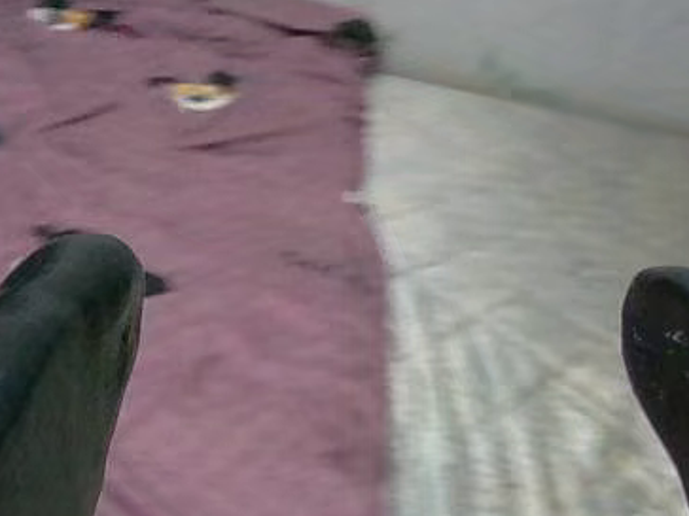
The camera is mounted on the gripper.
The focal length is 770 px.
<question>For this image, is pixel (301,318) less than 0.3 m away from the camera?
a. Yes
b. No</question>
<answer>b</answer>
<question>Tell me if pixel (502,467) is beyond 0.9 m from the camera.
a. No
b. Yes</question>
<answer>a</answer>
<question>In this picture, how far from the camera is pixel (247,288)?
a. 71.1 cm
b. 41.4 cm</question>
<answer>a</answer>
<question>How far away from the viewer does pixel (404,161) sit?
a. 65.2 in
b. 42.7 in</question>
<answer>b</answer>
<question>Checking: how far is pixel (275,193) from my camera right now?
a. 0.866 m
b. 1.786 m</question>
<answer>a</answer>
